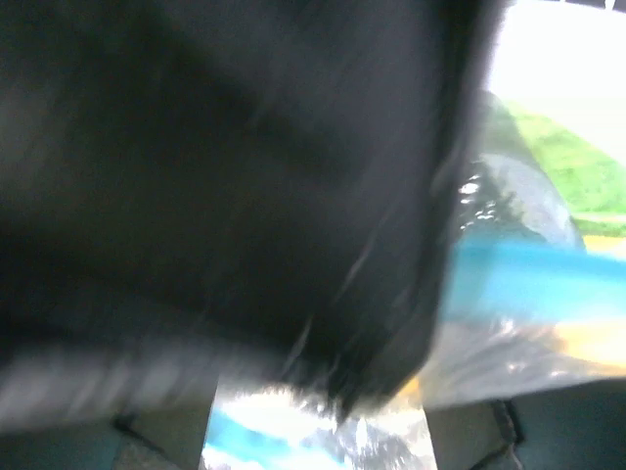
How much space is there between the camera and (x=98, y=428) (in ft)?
0.215

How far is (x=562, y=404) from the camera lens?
54 mm

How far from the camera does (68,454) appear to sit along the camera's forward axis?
0.200 feet

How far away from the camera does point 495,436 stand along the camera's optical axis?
74 mm

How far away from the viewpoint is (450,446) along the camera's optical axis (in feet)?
0.323

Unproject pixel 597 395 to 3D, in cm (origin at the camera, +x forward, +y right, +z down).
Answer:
(4.9, 3.7, 2.0)

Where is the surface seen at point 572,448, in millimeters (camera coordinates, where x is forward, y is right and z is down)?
(56, 38, 31)

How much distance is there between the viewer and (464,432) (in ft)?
0.294

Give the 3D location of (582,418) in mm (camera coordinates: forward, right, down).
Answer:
(53, 37, 25)

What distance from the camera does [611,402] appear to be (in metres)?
0.048

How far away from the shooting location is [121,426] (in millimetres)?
72

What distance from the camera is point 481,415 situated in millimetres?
80
